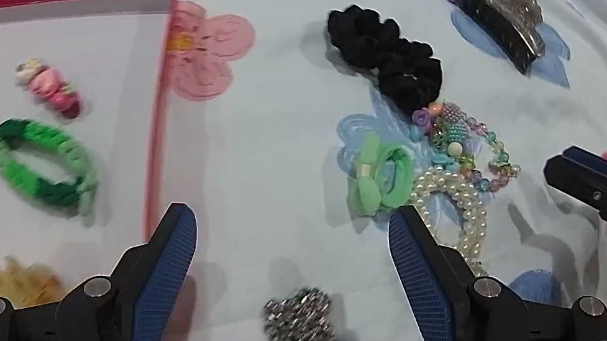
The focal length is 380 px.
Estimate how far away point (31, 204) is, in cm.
16.5
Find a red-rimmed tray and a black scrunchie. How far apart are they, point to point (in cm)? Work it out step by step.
Red-rimmed tray: at (104, 31), depth ≈ 23.1 cm
Black scrunchie: at (408, 71), depth ≈ 25.1 cm
Difference in the image plane ≈ 20.6 cm
Depth difference = 25.1 − 23.1 = 2.0 cm
Distance = √(difference in the image plane² + depth difference²) = √(20.6² + 2.0²) = 20.7 cm
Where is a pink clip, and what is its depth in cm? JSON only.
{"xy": [42, 79], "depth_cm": 19.2}
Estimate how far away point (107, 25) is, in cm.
23.4
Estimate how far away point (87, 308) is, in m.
0.065
